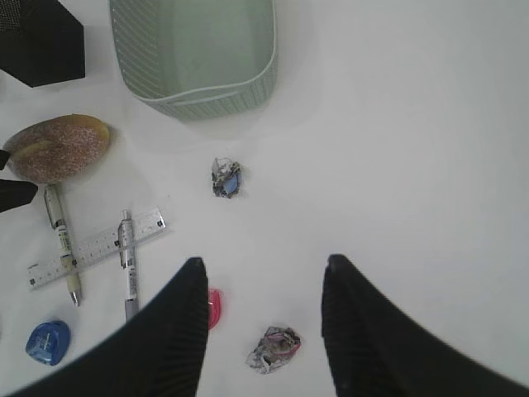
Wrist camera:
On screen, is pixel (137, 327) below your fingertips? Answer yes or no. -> yes
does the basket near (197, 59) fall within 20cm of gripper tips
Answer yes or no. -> no
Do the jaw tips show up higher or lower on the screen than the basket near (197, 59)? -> lower
